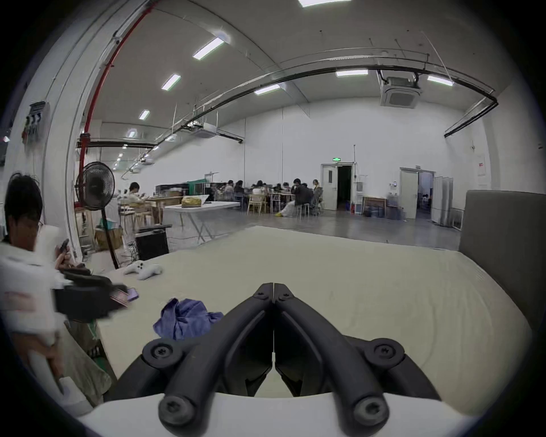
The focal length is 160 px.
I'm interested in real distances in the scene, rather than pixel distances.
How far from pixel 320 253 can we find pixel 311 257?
0.252 feet

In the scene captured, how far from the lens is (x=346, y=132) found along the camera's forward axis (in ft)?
19.860

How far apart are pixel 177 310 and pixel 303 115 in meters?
8.551

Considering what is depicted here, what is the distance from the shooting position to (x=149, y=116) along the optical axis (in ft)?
18.779

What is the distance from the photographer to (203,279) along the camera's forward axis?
24.56 inches

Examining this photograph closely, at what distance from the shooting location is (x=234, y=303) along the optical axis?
1.596 feet

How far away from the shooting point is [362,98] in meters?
5.250

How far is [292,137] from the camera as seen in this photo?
287.55 inches

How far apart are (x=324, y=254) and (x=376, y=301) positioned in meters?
0.473

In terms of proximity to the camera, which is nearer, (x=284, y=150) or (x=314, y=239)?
(x=314, y=239)

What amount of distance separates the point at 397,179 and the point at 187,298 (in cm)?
761.4

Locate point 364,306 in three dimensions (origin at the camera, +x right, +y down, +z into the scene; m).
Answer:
(0.310, 0.299, 0.441)

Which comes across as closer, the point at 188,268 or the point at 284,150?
the point at 188,268

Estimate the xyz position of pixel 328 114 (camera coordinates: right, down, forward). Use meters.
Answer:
(2.583, -4.825, 6.234)

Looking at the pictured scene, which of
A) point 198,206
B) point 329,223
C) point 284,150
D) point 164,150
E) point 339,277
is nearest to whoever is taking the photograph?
point 339,277

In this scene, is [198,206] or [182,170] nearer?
[198,206]

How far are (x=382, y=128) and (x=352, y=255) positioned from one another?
7329mm

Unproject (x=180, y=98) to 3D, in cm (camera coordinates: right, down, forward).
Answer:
(-409.4, -530.8, 506.6)

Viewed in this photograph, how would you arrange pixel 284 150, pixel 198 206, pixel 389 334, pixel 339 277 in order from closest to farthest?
pixel 389 334 < pixel 339 277 < pixel 198 206 < pixel 284 150

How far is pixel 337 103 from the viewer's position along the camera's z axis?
5876 mm

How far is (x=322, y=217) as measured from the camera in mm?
5465

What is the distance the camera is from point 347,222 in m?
4.728

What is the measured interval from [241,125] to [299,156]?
4.284 meters
